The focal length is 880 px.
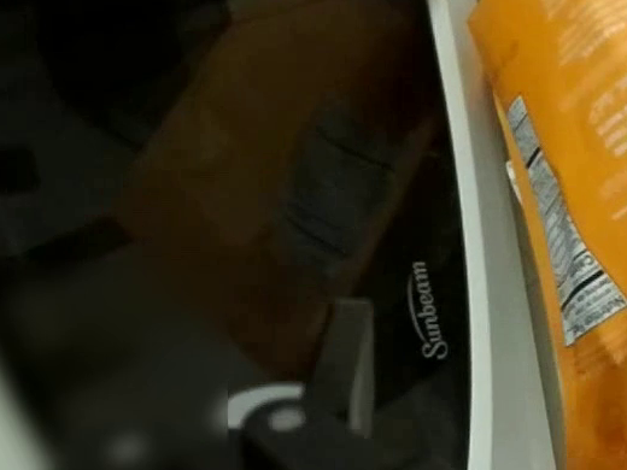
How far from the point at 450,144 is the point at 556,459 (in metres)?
0.172

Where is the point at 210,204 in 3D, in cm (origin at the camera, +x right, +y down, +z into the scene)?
(-3.4, -1.0, 30.5)

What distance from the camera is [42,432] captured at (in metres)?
0.266

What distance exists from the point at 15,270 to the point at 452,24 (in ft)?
0.582

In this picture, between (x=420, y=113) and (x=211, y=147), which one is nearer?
(x=211, y=147)

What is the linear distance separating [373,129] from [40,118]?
13.1 cm

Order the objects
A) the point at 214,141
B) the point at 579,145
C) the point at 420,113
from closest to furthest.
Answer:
the point at 579,145 < the point at 214,141 < the point at 420,113

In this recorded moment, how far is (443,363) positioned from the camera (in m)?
0.370

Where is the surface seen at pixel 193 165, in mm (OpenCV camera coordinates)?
(-38, -23, 297)

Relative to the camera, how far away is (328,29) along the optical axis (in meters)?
0.314

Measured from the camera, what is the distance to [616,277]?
0.265 meters

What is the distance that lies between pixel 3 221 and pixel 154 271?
2.09 inches

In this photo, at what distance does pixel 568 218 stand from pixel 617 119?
0.125 feet

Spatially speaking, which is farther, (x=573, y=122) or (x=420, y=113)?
(x=420, y=113)

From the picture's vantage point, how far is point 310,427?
4.52 inches

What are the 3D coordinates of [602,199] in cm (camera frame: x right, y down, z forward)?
(8.9, -1.1, 26.3)

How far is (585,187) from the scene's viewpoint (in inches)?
10.53

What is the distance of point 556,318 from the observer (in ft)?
1.015

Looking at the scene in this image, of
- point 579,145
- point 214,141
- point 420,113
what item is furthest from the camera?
point 420,113

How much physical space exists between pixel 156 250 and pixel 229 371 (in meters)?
0.056

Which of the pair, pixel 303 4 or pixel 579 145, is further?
pixel 303 4

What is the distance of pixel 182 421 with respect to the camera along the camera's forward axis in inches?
12.07

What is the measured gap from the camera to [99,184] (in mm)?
276
